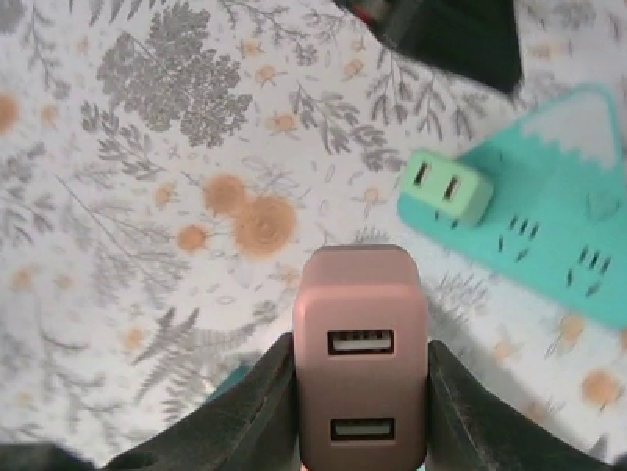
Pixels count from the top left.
Question: Checking: how far is the spot at column 102, row 354 from my camera right now? Use centimetres.
Answer: 44.7

Question: In this picture, how far from the camera is the green plug @ column 443, row 186? Use centimetres.
Answer: 31.2

Question: What's the z-distance of the spot at column 599, row 185 from the camera? Use centimetres.
Answer: 32.0

Question: How much distance separates the camera from the teal socket @ column 576, row 233? Use centimetres.
Answer: 32.2

Question: Work out how far the pink plug @ column 357, row 318 is from the camera's viewpoint. Use centimetres.
Answer: 11.6

Question: What distance separates the spot at column 544, row 77 from the camera? Use centimetres.
Answer: 39.6

Question: What's the depth to the spot at column 329, row 125? Use centimetres.
Answer: 44.1

